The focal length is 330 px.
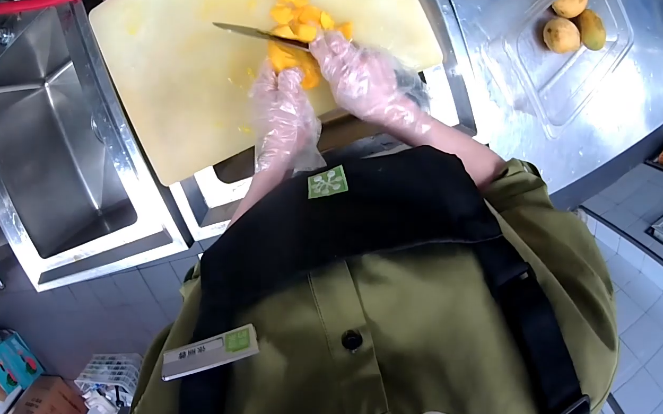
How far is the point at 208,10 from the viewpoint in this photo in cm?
37.4

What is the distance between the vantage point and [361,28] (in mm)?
403

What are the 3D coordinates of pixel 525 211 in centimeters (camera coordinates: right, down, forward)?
(19.0, 0.9, 28.0)

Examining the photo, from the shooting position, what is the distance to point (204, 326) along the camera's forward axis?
8.50 inches

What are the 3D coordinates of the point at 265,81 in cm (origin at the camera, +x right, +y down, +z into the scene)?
(-6.8, -13.2, 32.3)

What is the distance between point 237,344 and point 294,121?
22.0 centimetres

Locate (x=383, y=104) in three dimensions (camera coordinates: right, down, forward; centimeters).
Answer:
(5.9, -10.9, 34.1)

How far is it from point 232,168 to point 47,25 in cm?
81.2

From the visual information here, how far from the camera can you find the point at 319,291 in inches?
8.40

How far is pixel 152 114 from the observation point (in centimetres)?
41.1

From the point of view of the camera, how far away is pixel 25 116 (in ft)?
1.860

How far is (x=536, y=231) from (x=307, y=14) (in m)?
0.373

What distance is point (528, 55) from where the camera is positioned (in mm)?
424

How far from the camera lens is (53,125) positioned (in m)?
0.642

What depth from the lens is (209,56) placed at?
1.302ft
